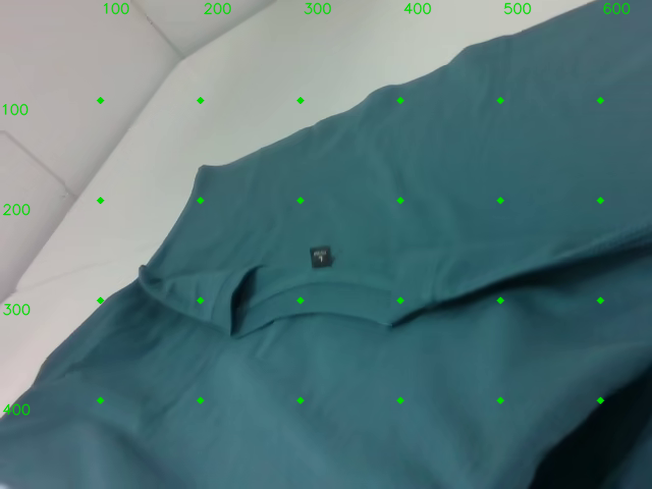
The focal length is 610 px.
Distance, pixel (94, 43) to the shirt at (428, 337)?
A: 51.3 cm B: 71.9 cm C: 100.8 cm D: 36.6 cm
C: 100.8 cm
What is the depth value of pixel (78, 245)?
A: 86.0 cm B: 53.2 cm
A: 86.0 cm
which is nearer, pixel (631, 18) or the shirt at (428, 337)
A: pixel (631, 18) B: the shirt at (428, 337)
B: the shirt at (428, 337)
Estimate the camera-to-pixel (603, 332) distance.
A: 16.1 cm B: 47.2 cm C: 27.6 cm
C: 27.6 cm
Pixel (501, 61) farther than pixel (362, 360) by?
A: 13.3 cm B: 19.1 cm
A: 13.3 cm
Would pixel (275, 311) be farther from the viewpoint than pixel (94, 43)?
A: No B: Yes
A: No
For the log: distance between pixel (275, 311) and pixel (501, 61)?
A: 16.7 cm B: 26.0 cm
B: 26.0 cm
